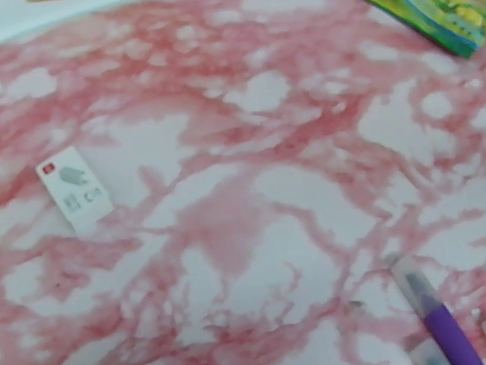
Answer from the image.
**Turn the photo upside down with a half-turn. Is the green snack packet at (456, 7) then to the left or right of the small white card at (74, 186)?
A) right
B) left**
B) left

**Trimming one side off the image so that the small white card at (74, 186) is cut out, which side goes, the right or left?
A) left
B) right**
A) left

